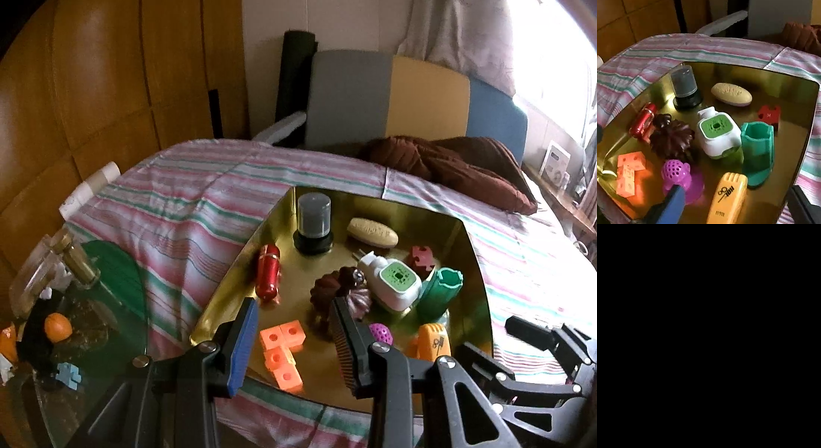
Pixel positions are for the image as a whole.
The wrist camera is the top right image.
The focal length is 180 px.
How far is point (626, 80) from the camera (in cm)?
44.0
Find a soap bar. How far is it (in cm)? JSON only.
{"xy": [731, 93], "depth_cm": 28.0}
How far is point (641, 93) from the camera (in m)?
0.281
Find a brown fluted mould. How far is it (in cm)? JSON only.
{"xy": [672, 139], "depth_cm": 21.7}
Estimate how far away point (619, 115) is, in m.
0.251
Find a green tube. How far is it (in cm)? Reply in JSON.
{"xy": [756, 150], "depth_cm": 18.6}
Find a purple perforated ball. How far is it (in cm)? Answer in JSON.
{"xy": [675, 170], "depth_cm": 18.2}
